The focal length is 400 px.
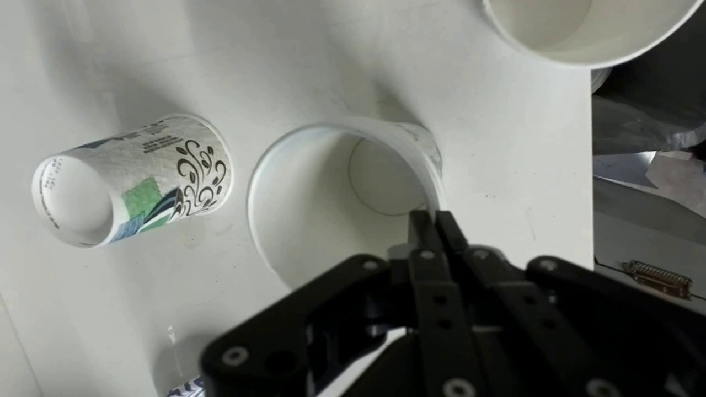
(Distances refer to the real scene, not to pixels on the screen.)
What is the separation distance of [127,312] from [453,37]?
40.1cm

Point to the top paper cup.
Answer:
(309, 192)

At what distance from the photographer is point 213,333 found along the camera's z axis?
39.7 cm

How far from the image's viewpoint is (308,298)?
0.104 metres

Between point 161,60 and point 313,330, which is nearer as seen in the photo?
point 313,330

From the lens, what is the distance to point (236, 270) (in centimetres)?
37.0

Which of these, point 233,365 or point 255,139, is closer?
point 233,365

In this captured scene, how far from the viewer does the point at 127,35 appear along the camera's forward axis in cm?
32.7

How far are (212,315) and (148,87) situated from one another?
215 millimetres

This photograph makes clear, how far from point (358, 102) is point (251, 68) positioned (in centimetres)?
8.8

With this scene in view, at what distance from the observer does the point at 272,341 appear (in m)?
0.089

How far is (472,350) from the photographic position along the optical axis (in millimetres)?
79

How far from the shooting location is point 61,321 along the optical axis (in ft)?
1.438

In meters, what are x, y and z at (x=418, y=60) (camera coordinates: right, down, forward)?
(0.044, -0.098, 0.286)

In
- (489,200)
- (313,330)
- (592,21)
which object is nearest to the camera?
(313,330)

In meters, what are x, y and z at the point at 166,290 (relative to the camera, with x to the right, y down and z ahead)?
(-0.185, 0.088, 0.394)

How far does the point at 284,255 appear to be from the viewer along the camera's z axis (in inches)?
8.22

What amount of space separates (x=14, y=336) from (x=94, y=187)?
0.351m
